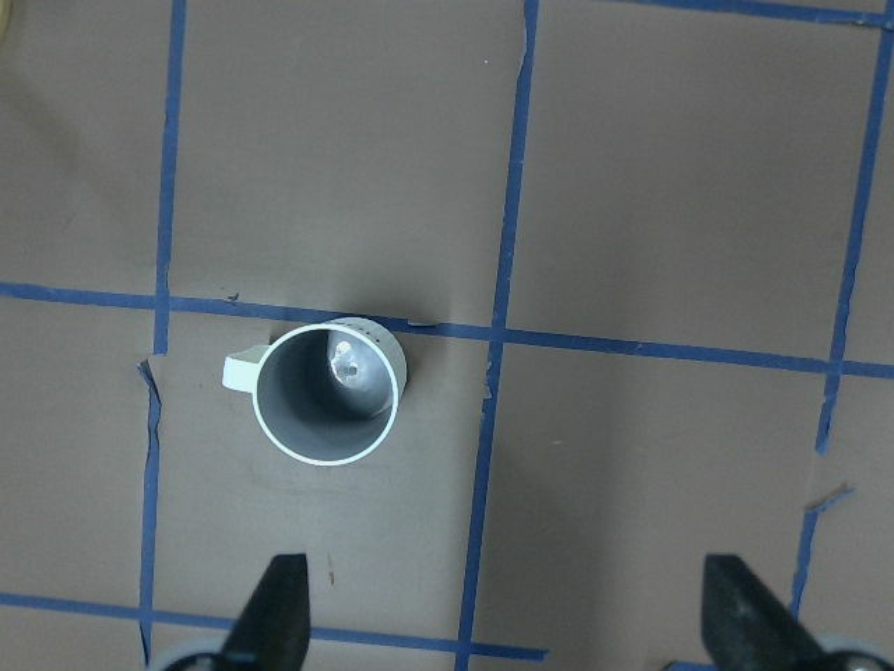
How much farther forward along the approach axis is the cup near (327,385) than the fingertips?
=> ~12.0 in
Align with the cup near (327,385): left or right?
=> Left
